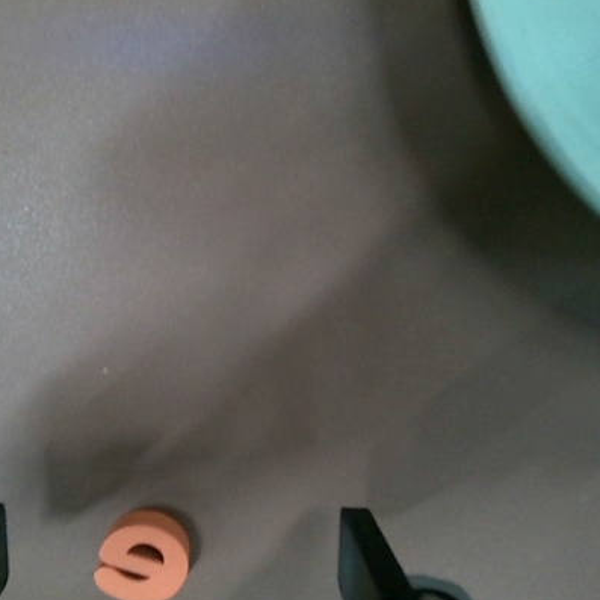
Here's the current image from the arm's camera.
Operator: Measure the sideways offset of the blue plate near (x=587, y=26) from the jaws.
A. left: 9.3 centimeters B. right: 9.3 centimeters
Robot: B
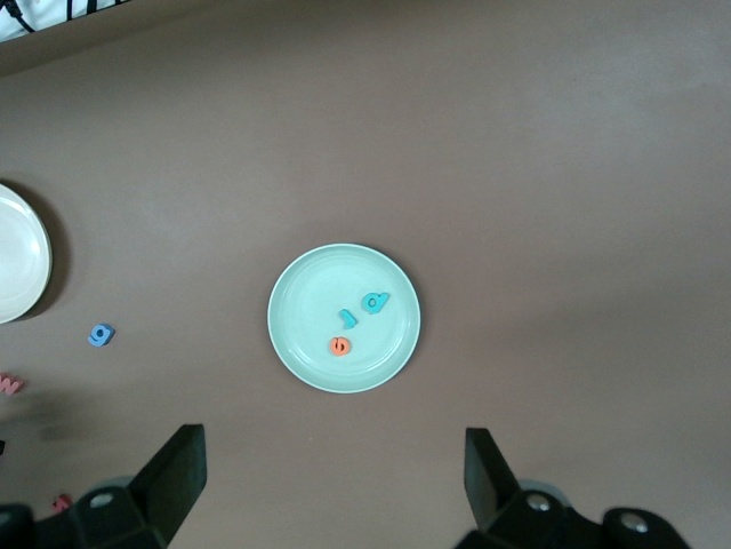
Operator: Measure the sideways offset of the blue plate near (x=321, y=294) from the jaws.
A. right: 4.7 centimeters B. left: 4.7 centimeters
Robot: B
